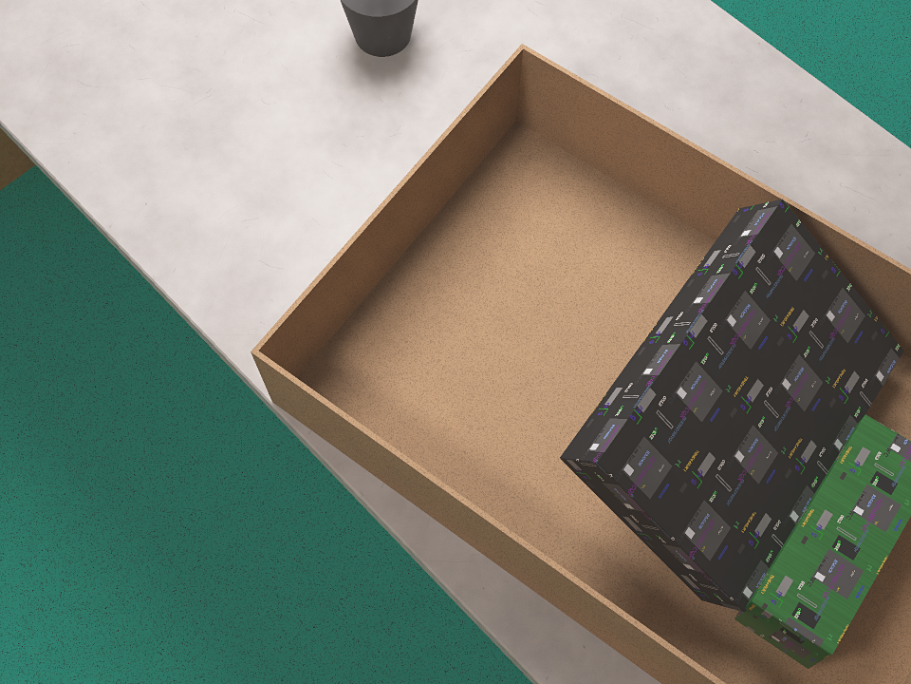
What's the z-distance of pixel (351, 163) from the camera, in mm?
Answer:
1108 mm
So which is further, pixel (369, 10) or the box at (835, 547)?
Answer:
pixel (369, 10)
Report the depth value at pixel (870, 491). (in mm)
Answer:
891 mm
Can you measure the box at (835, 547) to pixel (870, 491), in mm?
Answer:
60 mm
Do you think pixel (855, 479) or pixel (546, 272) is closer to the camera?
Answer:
pixel (855, 479)
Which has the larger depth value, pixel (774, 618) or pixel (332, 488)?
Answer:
pixel (332, 488)
